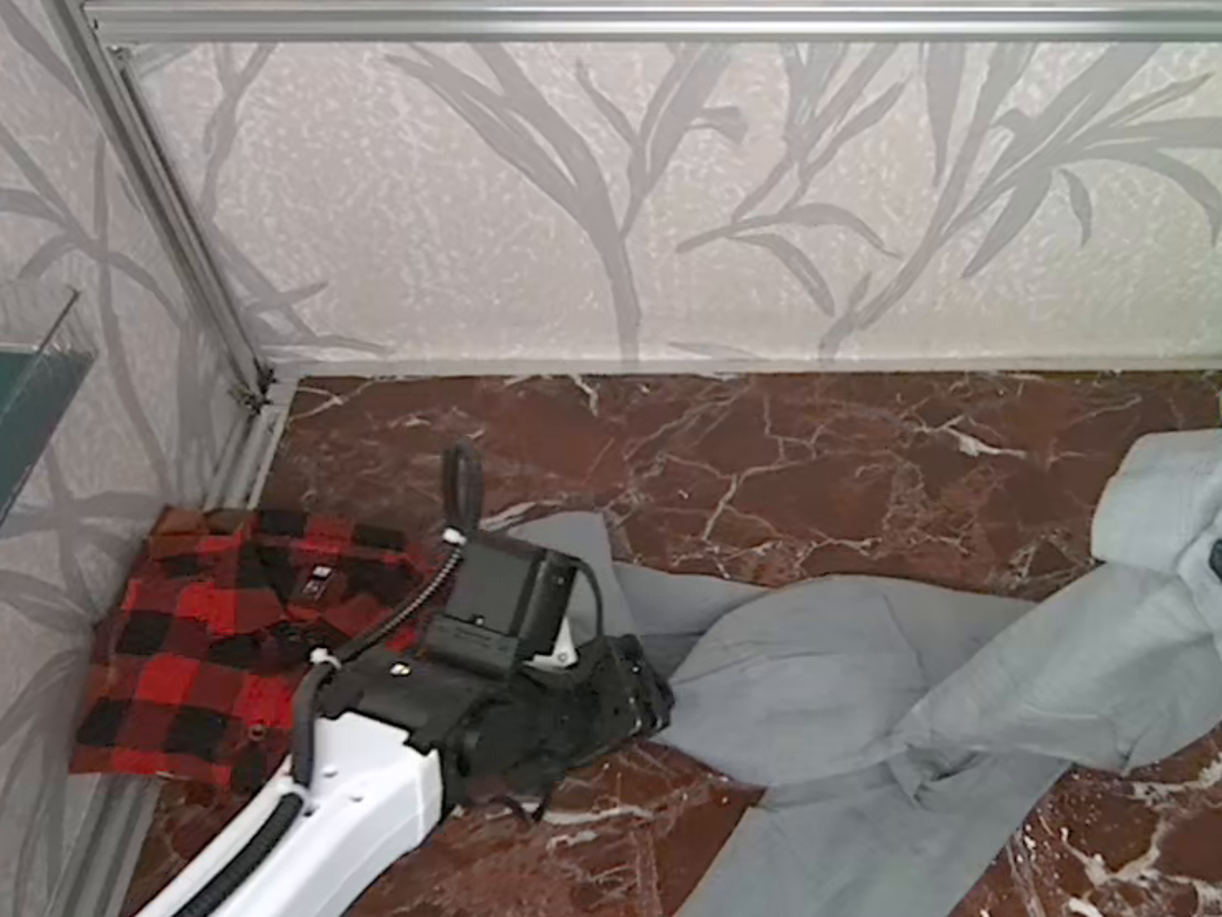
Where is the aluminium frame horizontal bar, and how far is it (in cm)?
(108, 10), 96.4 cm
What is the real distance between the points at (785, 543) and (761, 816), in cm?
26.9
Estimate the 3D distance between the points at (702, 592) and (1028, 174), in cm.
48.6
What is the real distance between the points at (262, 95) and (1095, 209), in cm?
75.2
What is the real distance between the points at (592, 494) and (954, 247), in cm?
42.4
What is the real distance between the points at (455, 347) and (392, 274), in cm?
10.8
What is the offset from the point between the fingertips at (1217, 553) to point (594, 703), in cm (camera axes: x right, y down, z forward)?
-33.1, 10.3, 15.6
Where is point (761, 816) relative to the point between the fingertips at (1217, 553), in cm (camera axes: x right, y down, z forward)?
-23.0, 22.2, 33.4
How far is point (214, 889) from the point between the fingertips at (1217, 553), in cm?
47.1
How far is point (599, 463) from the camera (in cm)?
117.6
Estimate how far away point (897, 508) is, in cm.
114.2
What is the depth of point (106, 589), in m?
1.028
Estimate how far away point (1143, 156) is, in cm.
111.0
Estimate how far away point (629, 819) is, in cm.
94.1
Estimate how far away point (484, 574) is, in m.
0.661
